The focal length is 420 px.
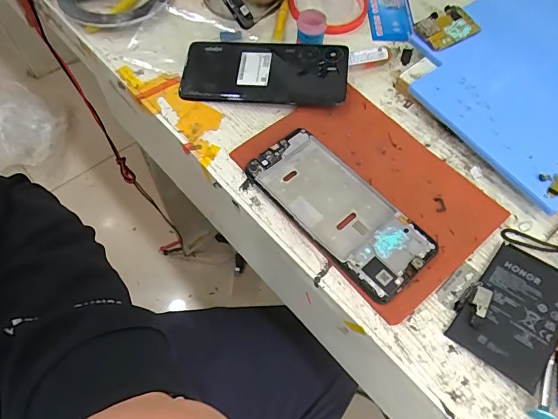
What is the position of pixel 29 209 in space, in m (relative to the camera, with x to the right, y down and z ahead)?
(-0.171, 0.000, 0.285)

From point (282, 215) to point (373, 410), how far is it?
31.24 inches

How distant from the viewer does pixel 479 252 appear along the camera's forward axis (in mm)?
346

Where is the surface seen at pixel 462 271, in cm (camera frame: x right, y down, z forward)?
(14.8, 5.0, 33.6)

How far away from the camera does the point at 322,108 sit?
40.2cm

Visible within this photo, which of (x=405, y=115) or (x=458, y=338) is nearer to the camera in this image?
(x=458, y=338)

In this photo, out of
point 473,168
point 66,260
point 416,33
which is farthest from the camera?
point 416,33

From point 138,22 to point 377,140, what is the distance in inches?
11.36

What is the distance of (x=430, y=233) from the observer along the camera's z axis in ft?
1.129

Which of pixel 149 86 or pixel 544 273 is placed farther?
pixel 149 86

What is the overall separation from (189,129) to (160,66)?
0.096 metres

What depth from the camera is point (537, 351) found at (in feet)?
0.971

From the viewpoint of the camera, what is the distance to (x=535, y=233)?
1.164ft

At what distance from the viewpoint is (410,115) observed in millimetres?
418

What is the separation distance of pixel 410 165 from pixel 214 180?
0.179 meters

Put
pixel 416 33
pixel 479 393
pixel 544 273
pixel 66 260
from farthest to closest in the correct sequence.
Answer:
pixel 416 33 → pixel 544 273 → pixel 479 393 → pixel 66 260

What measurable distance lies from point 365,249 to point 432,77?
0.193 meters

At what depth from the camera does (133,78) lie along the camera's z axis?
0.423 meters

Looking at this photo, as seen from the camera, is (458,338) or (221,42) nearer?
(458,338)

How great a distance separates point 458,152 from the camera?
1.295ft

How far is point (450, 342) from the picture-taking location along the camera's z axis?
12.12 inches

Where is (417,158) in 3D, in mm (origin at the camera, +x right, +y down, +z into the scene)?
(128, -47, 385)

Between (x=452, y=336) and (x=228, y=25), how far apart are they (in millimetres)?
388
